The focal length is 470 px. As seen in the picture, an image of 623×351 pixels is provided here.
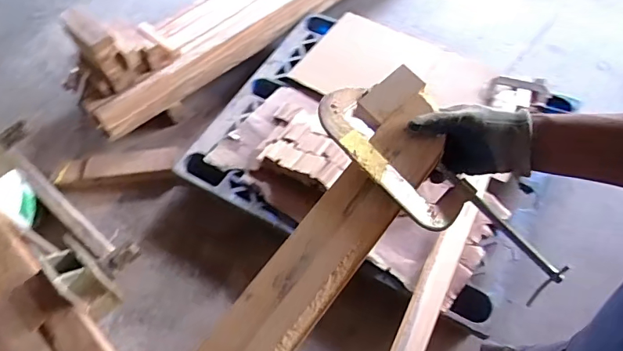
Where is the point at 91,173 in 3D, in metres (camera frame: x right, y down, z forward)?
(-0.851, -0.008, 1.821)

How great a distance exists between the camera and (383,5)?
234.8cm

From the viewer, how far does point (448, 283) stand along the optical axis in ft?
4.60

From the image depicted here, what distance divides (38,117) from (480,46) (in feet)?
6.08

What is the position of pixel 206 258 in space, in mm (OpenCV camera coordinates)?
(-361, 286, 1613)

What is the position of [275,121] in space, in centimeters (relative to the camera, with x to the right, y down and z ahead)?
(-13.9, -20.8, 179.5)

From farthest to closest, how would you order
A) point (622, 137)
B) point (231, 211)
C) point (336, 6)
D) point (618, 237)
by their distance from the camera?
point (336, 6), point (231, 211), point (618, 237), point (622, 137)

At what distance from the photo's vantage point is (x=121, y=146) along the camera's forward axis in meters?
1.87

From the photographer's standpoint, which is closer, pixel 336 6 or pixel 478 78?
pixel 478 78

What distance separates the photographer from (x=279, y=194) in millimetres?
1567

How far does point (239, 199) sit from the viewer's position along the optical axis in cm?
160.2

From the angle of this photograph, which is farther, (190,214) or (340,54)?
(340,54)

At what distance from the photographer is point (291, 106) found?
1811 millimetres

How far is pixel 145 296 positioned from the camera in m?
1.54

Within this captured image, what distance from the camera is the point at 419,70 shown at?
183.3 cm

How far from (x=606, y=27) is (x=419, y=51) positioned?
72.7 centimetres

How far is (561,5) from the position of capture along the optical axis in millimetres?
1913

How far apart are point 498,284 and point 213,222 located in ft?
3.06

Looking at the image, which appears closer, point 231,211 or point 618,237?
point 618,237

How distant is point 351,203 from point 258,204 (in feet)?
3.49

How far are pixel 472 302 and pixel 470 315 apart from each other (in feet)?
0.13

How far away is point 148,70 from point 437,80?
1.11m

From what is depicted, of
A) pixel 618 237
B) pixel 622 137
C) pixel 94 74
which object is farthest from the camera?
pixel 94 74
